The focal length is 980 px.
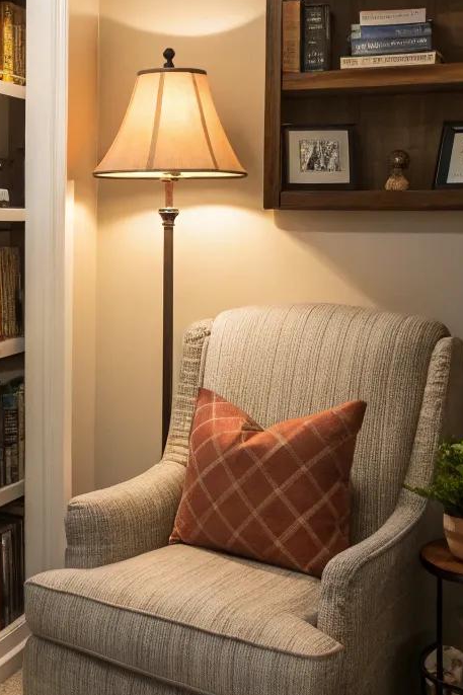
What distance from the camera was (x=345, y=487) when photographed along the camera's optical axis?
7.50 feet

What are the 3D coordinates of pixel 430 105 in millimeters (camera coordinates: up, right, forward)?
(677, 549, 2755)

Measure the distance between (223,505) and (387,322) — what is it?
64 cm

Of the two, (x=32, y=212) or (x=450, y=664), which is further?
(x=32, y=212)

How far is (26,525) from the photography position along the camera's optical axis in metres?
2.79

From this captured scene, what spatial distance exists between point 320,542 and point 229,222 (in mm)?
1110

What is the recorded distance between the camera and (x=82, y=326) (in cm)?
304

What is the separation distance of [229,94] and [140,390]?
0.97 m

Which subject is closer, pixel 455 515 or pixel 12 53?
pixel 455 515

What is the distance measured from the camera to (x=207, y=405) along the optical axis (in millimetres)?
2491

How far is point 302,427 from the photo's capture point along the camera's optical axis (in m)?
2.29

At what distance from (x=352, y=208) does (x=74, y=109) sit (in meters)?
0.88

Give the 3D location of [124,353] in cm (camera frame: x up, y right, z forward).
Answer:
(-2, -35, 313)

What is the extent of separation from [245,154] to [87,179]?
50cm

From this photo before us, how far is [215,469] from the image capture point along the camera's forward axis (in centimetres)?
234

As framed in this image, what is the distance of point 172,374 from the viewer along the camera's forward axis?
9.61 ft

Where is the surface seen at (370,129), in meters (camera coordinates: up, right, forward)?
(0.63, 0.39, 2.82)

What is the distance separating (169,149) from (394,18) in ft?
2.29

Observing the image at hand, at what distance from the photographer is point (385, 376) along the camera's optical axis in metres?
2.46

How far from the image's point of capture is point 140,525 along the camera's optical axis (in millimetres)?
2382

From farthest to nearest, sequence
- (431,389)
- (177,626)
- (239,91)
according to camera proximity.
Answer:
(239,91) → (431,389) → (177,626)

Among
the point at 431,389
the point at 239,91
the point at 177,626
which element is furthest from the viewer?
the point at 239,91
